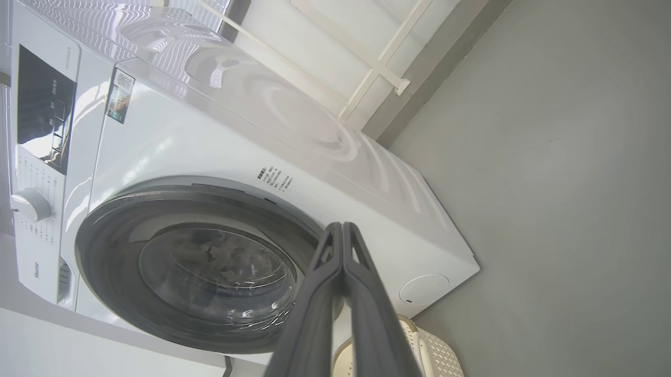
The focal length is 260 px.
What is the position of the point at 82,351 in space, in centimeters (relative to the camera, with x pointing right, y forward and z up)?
(-133.3, 127.2, -87.3)

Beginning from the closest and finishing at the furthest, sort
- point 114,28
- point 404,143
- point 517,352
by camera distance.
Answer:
point 114,28, point 517,352, point 404,143

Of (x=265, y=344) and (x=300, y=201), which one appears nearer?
(x=300, y=201)

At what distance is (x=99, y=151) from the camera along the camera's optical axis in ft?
1.12

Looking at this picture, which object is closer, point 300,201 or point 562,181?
point 300,201

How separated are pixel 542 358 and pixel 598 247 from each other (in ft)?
0.62

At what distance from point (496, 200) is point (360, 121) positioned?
737 mm

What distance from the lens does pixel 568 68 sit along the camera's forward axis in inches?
22.33

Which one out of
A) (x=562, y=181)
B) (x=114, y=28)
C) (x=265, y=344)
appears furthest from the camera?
(x=265, y=344)

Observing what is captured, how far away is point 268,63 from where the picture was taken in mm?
1037

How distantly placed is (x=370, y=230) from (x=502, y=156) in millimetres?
429

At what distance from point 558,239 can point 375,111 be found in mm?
885

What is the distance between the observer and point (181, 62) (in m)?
0.38

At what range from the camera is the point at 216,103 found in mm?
351

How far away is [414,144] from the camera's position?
3.231ft

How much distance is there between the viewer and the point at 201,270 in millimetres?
550

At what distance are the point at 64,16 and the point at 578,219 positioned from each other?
79.5cm

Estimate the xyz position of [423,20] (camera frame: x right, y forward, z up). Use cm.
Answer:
(37.0, 102.4, 68.5)

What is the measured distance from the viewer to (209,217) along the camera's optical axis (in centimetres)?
37.6

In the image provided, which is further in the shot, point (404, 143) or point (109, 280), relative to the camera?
point (404, 143)

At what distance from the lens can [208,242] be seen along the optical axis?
1.621 feet

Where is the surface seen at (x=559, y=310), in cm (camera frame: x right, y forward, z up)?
(34.9, 37.7, -19.0)

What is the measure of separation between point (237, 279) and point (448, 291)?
474mm
